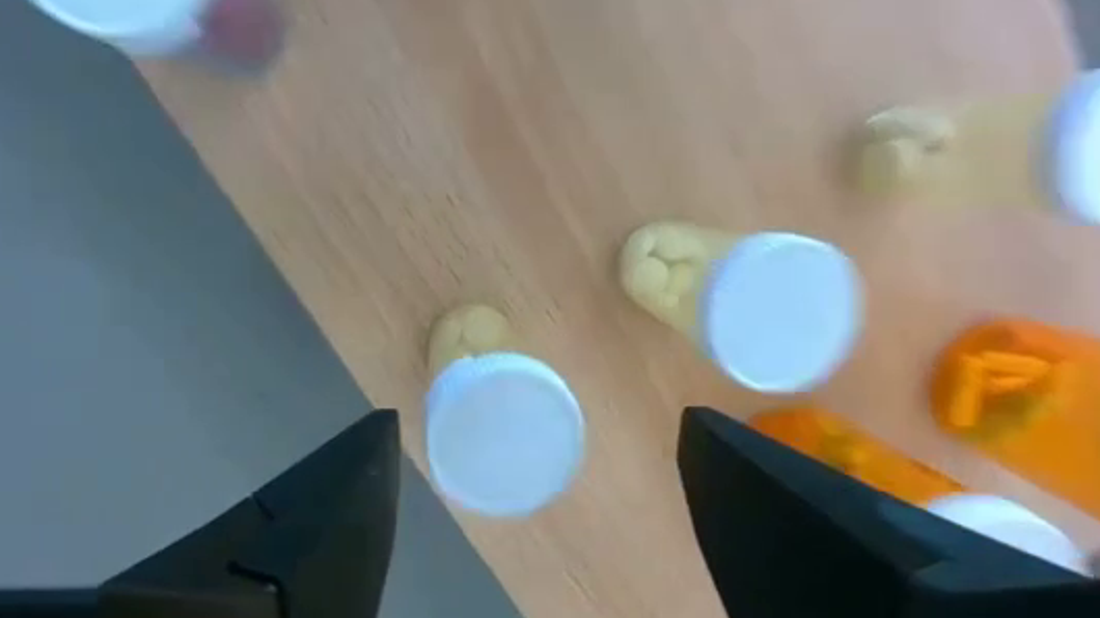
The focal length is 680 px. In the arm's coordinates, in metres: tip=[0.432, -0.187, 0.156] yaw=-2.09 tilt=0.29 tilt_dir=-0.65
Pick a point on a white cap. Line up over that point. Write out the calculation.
White cap: at (503, 405)
Going straight down, the gripper lands at: (555, 447)
Offset right in the image: about -0.009 m
Offset up in the image: about 0.008 m
Image right, in the arm's axes = (cos(yaw), sin(yaw)) = (cos(-2.09), sin(-2.09)) = (-0.496, -0.868)
Image up, in the arm's axes = (-sin(yaw), cos(yaw)) = (0.868, -0.496)
Move = offset right * image right + offset up * image up = -0.009 * (-0.496, -0.868) + 0.008 * (0.868, -0.496) = (0.011, 0.004) m
Goal = tip + move = (0.432, -0.187) + (0.011, 0.004) = (0.443, -0.183) m
Length of the move = sqrt(0.011^2 + 0.004^2) = 0.012 m
Lined up before moving (within 0.02 m)? 0.012 < 0.02, so yes
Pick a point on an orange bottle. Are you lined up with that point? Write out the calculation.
Orange bottle: at (1042, 388)
Going straight down, the gripper lands at: (555, 447)
Offset right in the image: about 0.128 m
Offset up in the image: about 0.000 m
Image right, in the arm's axes = (cos(yaw), sin(yaw)) = (cos(-2.09), sin(-2.09)) = (-0.496, -0.868)
Image up, in the arm's axes = (-sin(yaw), cos(yaw)) = (0.868, -0.496)
Move = offset right * image right + offset up * image up = 0.128 * (-0.496, -0.868) + 0.000 * (0.868, -0.496) = (-0.063, -0.111) m
Goal = tip + move = (0.432, -0.187) + (-0.063, -0.111) = (0.369, -0.298) m
Length of the move = sqrt((-0.063)^2 + (-0.111)^2) = 0.128 m
Lined up (within 0.02 m)? 0.128 >= 0.02, so no
